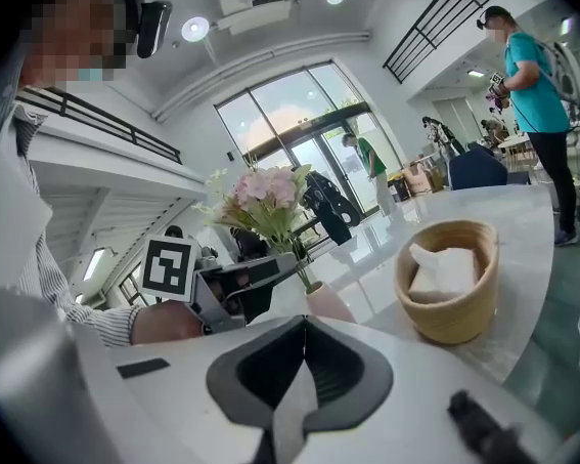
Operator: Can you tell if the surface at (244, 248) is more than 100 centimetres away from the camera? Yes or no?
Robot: Yes
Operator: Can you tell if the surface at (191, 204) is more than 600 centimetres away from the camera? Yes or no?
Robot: No
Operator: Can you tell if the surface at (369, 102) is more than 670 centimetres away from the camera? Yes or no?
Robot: No
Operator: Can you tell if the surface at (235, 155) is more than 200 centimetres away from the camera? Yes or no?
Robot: Yes
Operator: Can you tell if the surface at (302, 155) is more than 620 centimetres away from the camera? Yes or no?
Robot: No
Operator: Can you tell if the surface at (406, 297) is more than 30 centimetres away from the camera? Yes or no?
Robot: No
